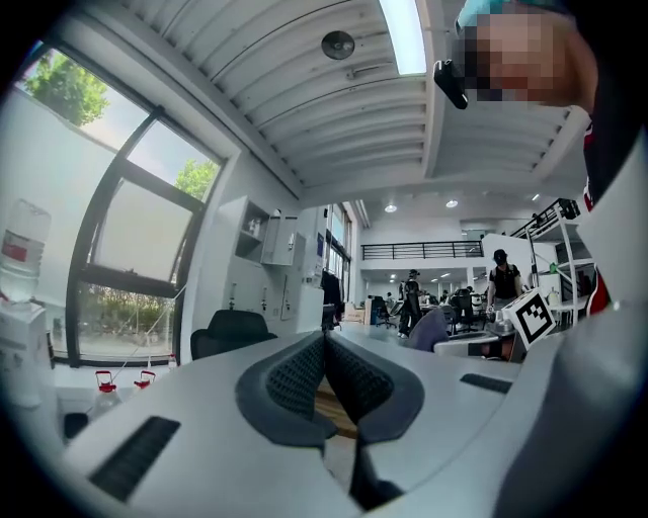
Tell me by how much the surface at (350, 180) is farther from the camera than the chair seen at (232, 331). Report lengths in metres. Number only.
1.49
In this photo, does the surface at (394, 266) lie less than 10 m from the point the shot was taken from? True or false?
true
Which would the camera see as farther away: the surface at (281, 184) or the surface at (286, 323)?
surface at (281, 184)
